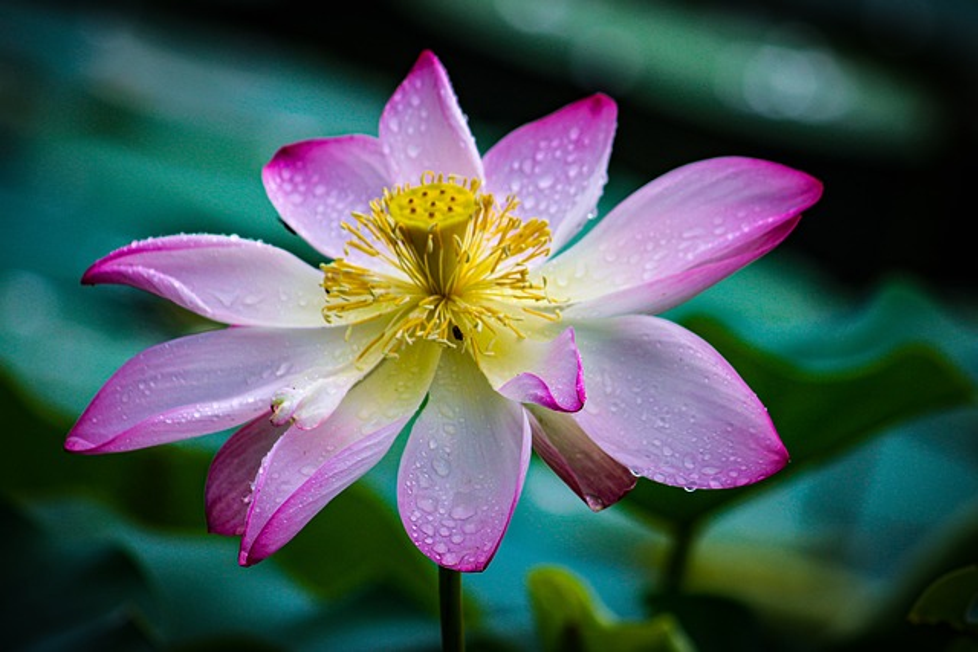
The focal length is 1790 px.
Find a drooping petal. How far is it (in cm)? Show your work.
Location: (202, 384)
Edges: (64, 445), (343, 335)
Apparent size = √((343 − 64)² + (445 − 335)²) = 300 px
Real size ≈ 8.2 cm
Distance = focal length × real size / apparent size = 1790 × 8.2 / 300 = 48.9 cm
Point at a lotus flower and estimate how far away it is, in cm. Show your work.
Location: (451, 327)
Edges: (97, 394), (818, 193)
Apparent size = √((818 − 97)² + (394 − 193)²) = 748 px
Real size ≈ 21.1 cm
Distance = focal length × real size / apparent size = 1790 × 21.1 / 748 = 50.5 cm
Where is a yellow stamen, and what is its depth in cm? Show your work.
Location: (440, 267)
Edges: (324, 274), (547, 252)
Apparent size = √((547 − 324)² + (274 − 252)²) = 224 px
Real size ≈ 6.7 cm
Distance = focal length × real size / apparent size = 1790 × 6.7 / 224 = 53.5 cm
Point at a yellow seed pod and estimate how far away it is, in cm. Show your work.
Location: (433, 206)
Edges: (388, 209), (474, 203)
Apparent size = √((474 − 388)² + (209 − 203)²) = 86 px
Real size ≈ 2.5 cm
Distance = focal length × real size / apparent size = 1790 × 2.5 / 86 = 52.0 cm
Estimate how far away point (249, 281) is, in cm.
52.1
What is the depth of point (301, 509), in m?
0.449
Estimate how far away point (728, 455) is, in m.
0.462
